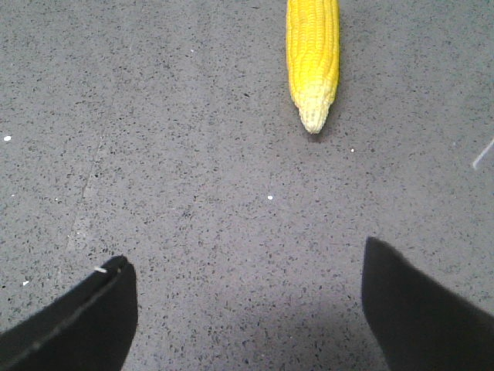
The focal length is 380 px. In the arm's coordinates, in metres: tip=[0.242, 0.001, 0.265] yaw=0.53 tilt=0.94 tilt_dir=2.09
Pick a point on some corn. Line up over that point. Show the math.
Corn: at (312, 23)
Going straight down, the gripper lands at: (253, 358)
Offset right in the image ≈ 0.061 m
Offset up in the image ≈ 0.267 m
Image right, in the arm's axes = (cos(yaw), sin(yaw)) = (cos(0.53), sin(0.53)) = (0.863, 0.506)
Image up, in the arm's axes = (-sin(yaw), cos(yaw)) = (-0.506, 0.863)
Move = offset right × image right + offset up × image up = 0.061 × (0.863, 0.506) + 0.267 × (-0.506, 0.863) = (-0.082, 0.261) m
Goal = tip + move = (0.242, 0.001) + (-0.082, 0.261) = (0.160, 0.262) m
Distance to move = √((-0.082)² + 0.261²) = 0.274 m
Already lined up (within 0.02 m)? 0.274 ≥ 0.02, so no
